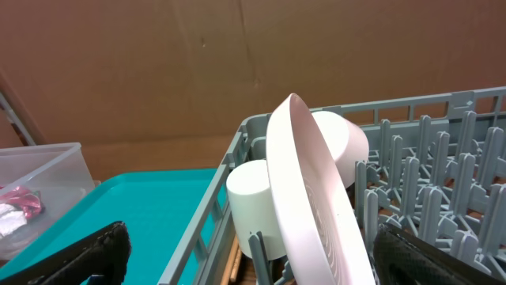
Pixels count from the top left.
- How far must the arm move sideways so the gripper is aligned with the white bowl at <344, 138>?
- right 11.4 cm
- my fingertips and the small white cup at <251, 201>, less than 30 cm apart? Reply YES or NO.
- YES
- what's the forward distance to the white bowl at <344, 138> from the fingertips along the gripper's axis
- approx. 21.8 cm
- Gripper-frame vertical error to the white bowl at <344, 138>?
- down 5.7 cm
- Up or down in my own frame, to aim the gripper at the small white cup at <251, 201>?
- down
